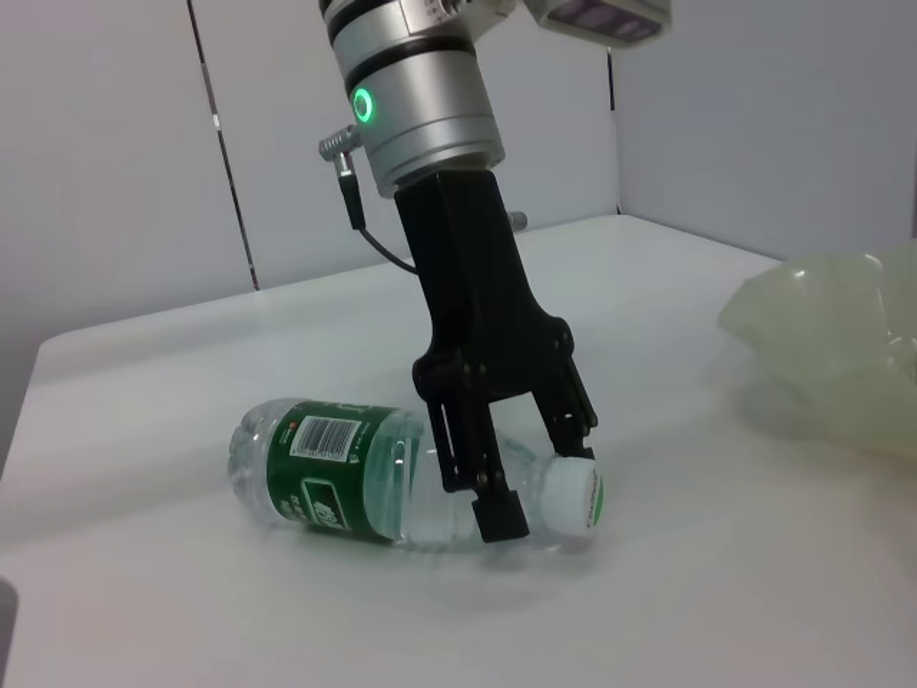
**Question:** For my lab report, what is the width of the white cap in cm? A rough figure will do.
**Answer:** about 3 centimetres

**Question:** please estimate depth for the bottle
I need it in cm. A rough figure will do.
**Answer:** about 39 centimetres

